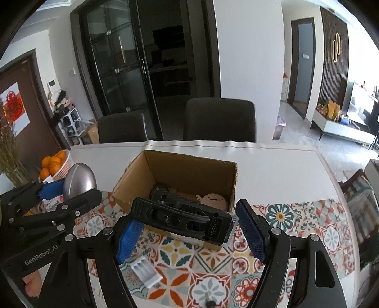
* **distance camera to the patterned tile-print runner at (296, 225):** 30.5cm
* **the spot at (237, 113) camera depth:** 68.7cm
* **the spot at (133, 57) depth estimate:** 114.7cm
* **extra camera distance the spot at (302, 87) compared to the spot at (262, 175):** 188.2cm
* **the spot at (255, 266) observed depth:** 25.7cm
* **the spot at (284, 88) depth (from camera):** 264.2cm
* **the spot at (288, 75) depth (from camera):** 241.7cm
